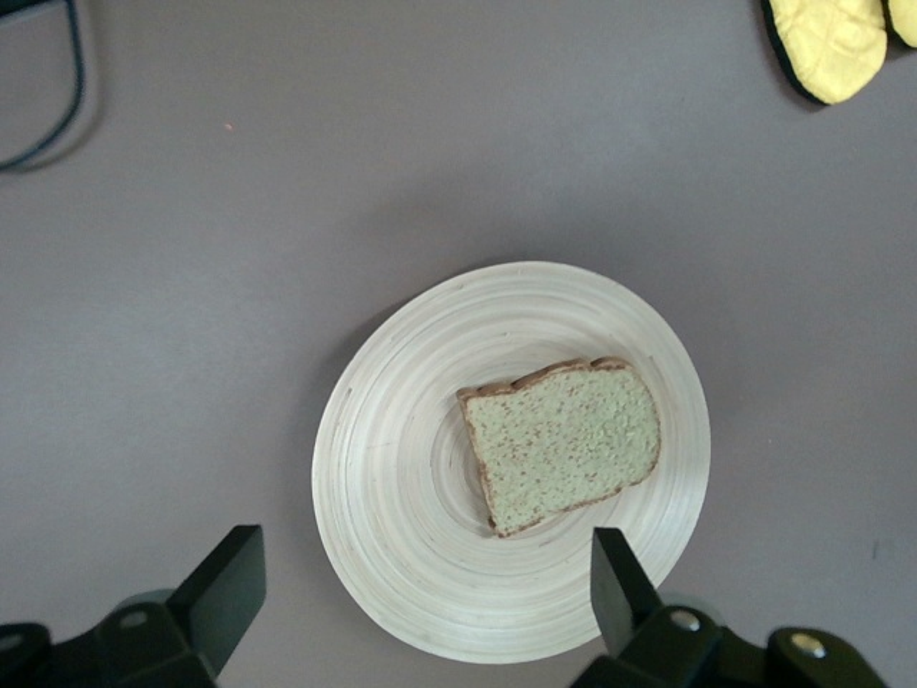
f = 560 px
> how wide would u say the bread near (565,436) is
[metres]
roughly 0.143 metres
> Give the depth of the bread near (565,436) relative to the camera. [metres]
Close to 0.417 metres.
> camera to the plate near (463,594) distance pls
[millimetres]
The camera is 432 millimetres from the plate near (463,594).
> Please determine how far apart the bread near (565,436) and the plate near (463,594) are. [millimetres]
Somewhere around 148 millimetres.
